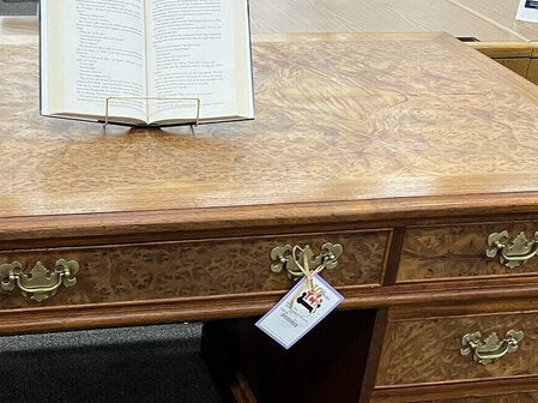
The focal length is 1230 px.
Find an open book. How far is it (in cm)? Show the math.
Location: (144, 46)
Edges: (41, 36), (249, 58)
Size in the image = sqrt((249 - 41)^2 + (58 - 36)^2) = 209 px
Real size: about 31.5 cm
Depth = focal length * real size / size in the image = 1230 * 31.5 / 209 = 185.4 cm
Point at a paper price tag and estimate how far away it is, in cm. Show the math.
Location: (300, 311)
Edges: (267, 334), (331, 287)
Size in the image = sqrt((331 - 267)^2 + (334 - 287)^2) = 79 px
Real size: about 11.4 cm
Depth = focal length * real size / size in the image = 1230 * 11.4 / 79 = 177.5 cm
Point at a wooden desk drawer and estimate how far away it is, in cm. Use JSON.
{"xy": [152, 270], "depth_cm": 171.4}
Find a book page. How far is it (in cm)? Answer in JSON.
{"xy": [92, 43], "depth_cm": 180.6}
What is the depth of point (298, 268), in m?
1.755
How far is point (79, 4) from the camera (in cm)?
181.2
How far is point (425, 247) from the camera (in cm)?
179.3
